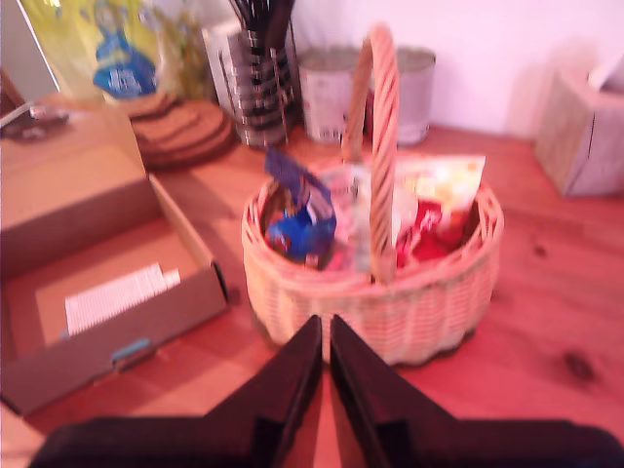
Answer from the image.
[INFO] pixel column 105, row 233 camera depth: 542 mm.
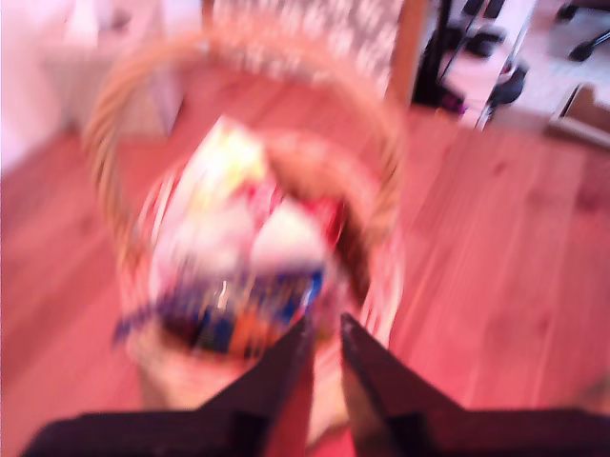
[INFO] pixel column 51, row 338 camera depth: 356 mm.
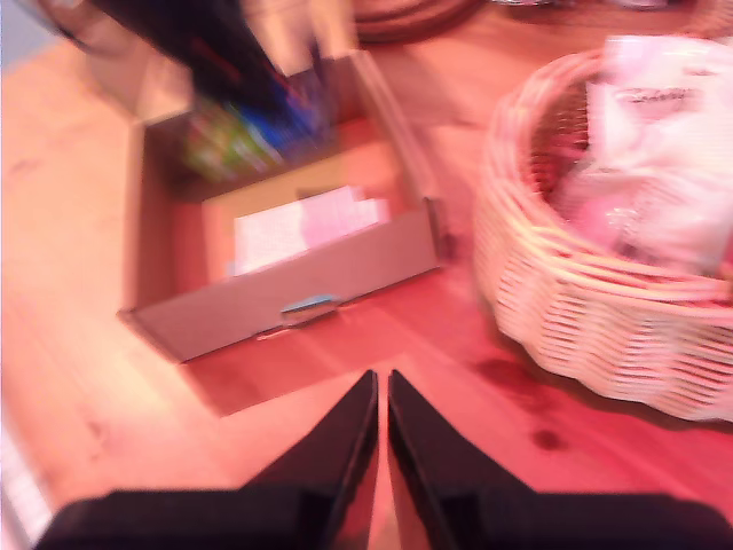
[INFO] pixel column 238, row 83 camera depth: 298 mm.
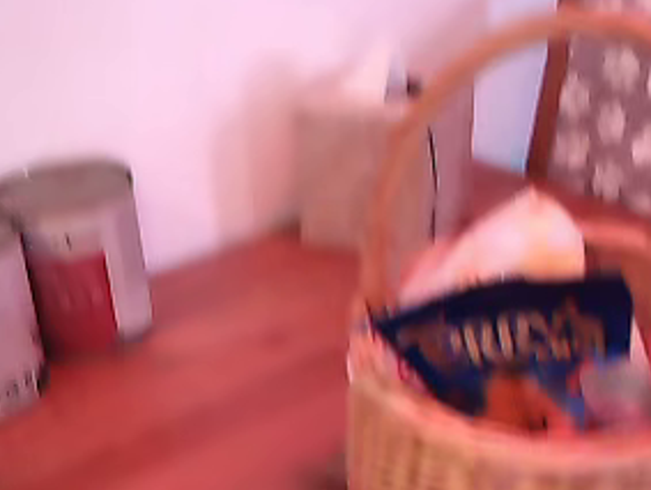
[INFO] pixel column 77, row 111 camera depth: 748 mm.
